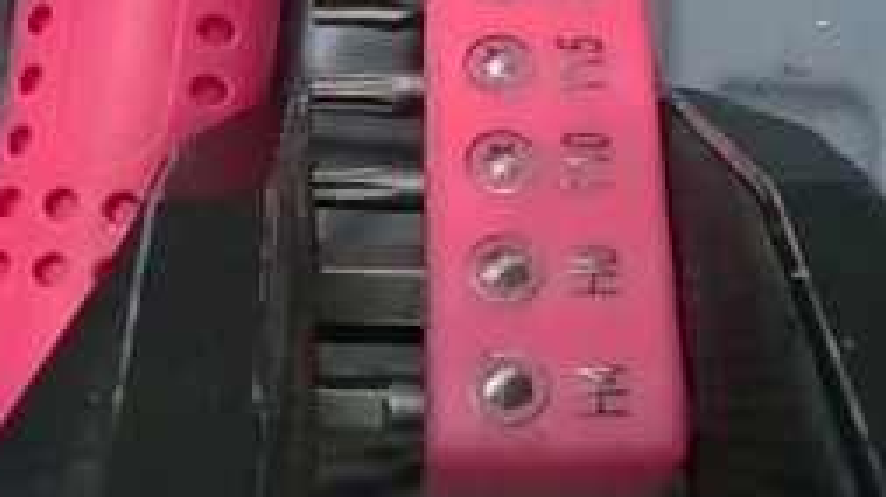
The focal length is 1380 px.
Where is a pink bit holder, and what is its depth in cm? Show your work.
Pixel: (558, 89)
Edges: (425, 168), (663, 168)
Span in the image = 663 − 425 = 238 px
True span ≈ 1.6 cm
Distance = focal length × true span ÷ span in the image = 1380 × 1.6 ÷ 238 = 9.3 cm
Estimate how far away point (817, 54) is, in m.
0.106
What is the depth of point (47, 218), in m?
0.096
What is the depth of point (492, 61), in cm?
9.6
